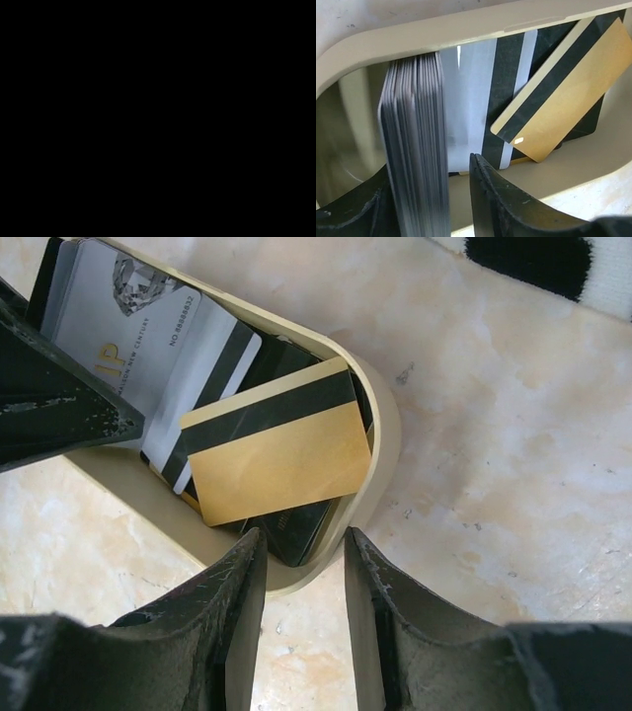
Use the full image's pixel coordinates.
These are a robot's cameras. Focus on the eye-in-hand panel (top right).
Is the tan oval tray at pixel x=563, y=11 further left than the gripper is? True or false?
false
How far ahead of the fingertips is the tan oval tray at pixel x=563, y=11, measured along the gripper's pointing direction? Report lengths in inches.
1 inch
